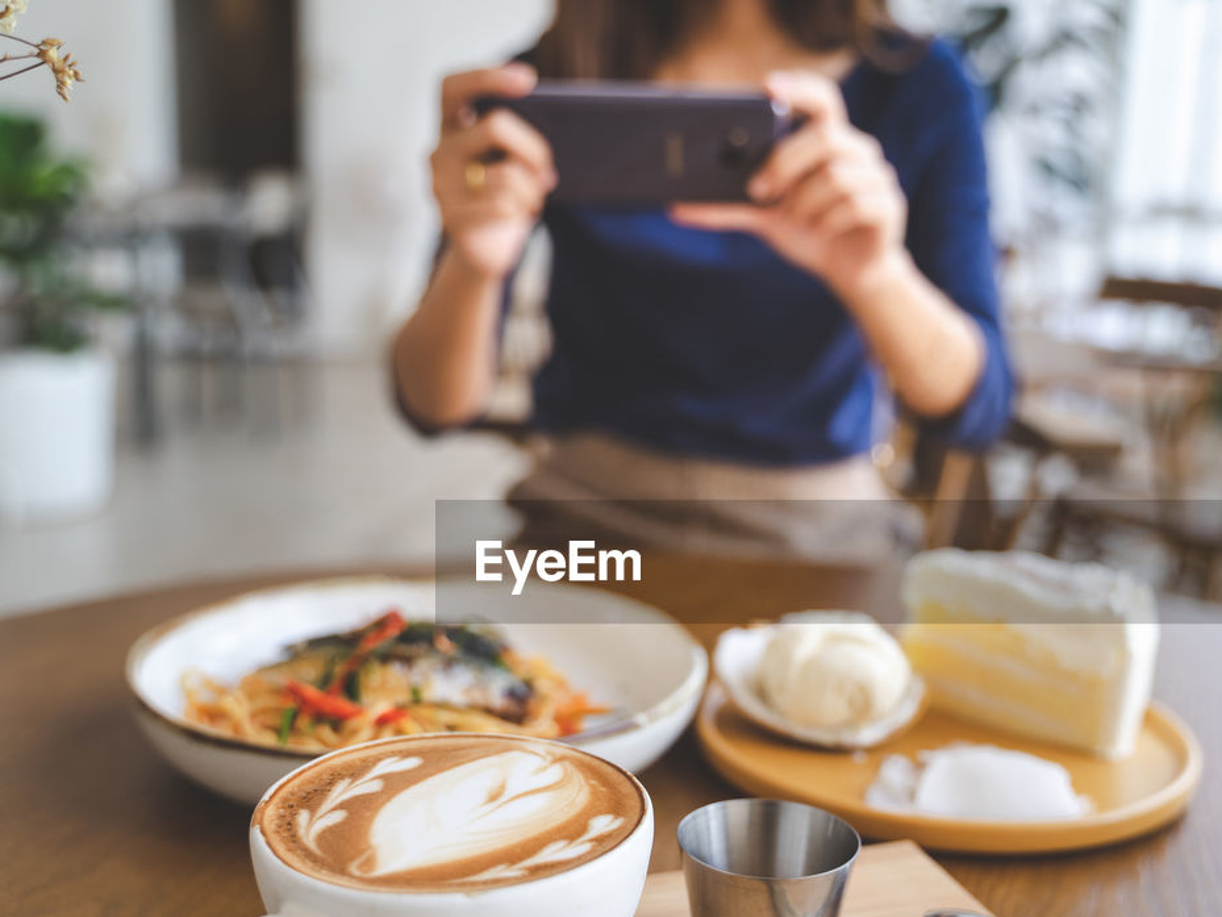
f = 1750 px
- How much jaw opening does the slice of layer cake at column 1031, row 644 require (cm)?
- Probably around 7cm.
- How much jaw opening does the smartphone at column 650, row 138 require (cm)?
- Probably around 6cm.
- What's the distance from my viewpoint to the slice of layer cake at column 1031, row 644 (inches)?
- 28in or so.
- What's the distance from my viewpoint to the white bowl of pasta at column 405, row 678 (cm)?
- I'd estimate 68cm.
